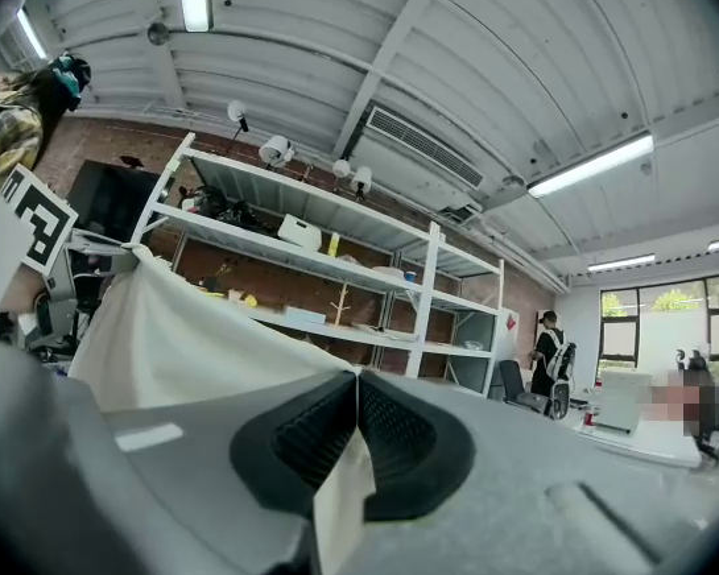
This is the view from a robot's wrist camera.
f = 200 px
Measure the straight-line distance from the surface at (453, 112) to the surface at (232, 286). Answer in m. Use a full sentence.
=> The estimated distance from the surface at (232, 286) to the surface at (453, 112) is 2.36 m.
Estimate the camera's range to the surface at (232, 286). Answer in m. Use a full sentence.
=> The surface at (232, 286) lies at roughly 1.52 m from the camera.
How far is the surface at (458, 132) from where the picture was taken in m? Use a full sentence.
=> Seen from the camera, the surface at (458, 132) lies at a depth of 1.37 m.
So is the surface at (453, 112) further from the camera than 0.51 m, would you say? Yes or no?
=> Yes.
For the log: distance between the surface at (339, 102) and the surface at (458, 132) in m? Use a full sentence.
=> The straight-line distance between the surface at (339, 102) and the surface at (458, 132) is 1.10 m.
Can you tell how far the surface at (488, 195) is from the camera in m? Use a full sentence.
=> Judging by eye, the surface at (488, 195) is 2.06 m from the camera.
Please estimate how far the surface at (380, 165) lies from the surface at (488, 195). Answer in m. Use a full sentence.
=> The distance of the surface at (380, 165) from the surface at (488, 195) is about 1.46 m.
